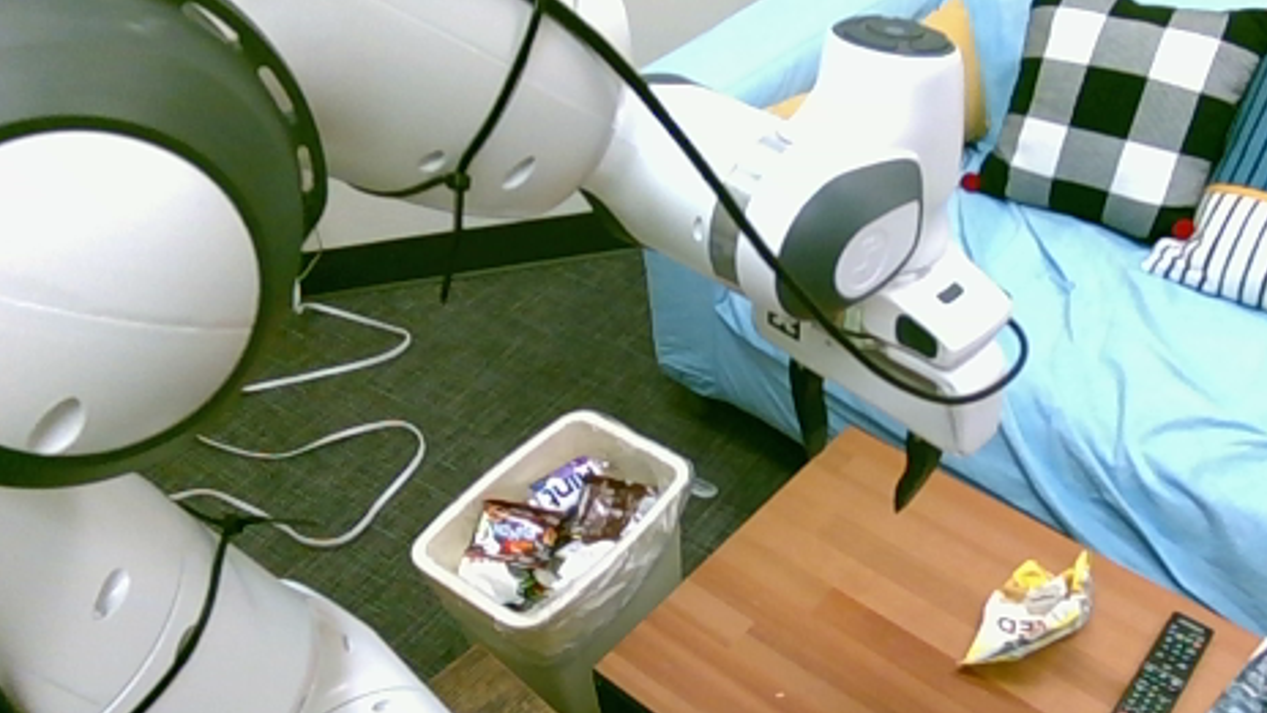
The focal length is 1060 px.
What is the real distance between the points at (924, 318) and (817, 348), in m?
0.124
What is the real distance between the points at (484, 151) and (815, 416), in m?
0.483
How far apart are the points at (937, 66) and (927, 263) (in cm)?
12.1
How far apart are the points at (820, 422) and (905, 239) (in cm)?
25.9
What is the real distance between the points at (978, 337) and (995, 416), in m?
0.071
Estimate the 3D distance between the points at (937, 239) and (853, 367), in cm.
12.0
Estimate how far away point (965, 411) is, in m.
0.673
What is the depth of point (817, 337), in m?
0.746
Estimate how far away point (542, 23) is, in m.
0.344
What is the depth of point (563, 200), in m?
0.393
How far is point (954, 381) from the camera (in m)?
0.660
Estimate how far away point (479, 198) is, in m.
0.375
